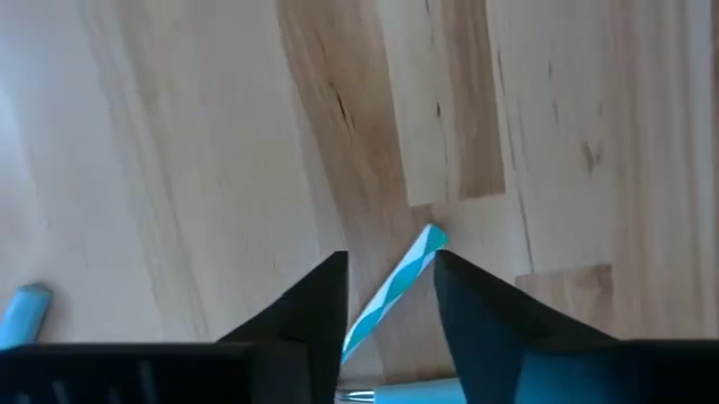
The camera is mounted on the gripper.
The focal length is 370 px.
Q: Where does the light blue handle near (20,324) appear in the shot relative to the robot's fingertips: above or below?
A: The light blue handle near (20,324) appears below the robot's fingertips in the shot.
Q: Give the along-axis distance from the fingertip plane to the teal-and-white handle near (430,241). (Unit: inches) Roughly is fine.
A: The axial distance from the jaws to the teal-and-white handle near (430,241) is 2 in.
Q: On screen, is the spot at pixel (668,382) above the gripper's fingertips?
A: No.
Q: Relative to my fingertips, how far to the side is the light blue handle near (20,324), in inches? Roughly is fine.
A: The lateral shift required before the jaws line up with the light blue handle near (20,324) is 7 in to the left.
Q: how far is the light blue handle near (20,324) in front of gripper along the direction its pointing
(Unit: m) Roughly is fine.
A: Along where the gripper points, the separation between its tips and the light blue handle near (20,324) is 0.05 m.
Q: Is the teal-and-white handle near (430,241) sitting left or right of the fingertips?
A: To line up with the teal-and-white handle near (430,241), the gripper must shift right.
